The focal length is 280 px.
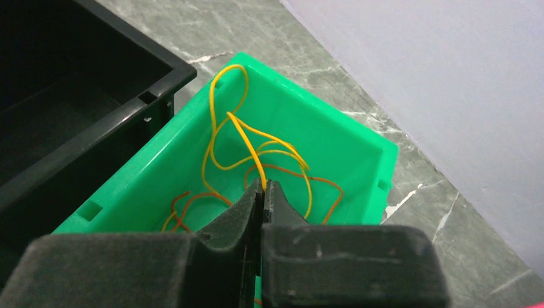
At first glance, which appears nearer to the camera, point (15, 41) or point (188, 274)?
point (188, 274)

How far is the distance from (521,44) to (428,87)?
7.6cm

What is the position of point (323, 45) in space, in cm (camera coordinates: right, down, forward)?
(6.5, -13.6, 34.8)

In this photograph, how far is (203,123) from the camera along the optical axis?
0.158m

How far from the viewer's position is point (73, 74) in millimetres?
222

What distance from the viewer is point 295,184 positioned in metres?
0.226

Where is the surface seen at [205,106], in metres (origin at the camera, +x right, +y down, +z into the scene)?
(-0.036, -0.026, 0.153)

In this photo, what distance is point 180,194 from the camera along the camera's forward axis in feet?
0.632

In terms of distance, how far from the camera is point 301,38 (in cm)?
34.2

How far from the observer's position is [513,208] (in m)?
0.257

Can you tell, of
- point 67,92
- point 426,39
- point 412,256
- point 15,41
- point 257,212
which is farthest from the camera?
point 426,39

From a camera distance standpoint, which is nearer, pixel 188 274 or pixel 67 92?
pixel 188 274

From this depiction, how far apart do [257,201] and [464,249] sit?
0.240 meters

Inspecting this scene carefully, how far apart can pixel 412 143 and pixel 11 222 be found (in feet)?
1.057

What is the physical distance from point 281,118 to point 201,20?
18.6cm

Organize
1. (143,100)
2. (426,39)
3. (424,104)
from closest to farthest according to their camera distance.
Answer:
(143,100) → (426,39) → (424,104)

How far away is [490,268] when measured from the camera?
0.249 m

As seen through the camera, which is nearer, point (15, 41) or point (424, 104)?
point (15, 41)

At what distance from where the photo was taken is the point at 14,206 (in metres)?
0.104

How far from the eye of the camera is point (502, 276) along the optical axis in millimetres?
248

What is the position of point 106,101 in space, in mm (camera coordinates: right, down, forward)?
(-131, -41, 222)

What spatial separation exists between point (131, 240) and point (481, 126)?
306mm

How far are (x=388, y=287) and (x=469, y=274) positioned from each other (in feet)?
0.914
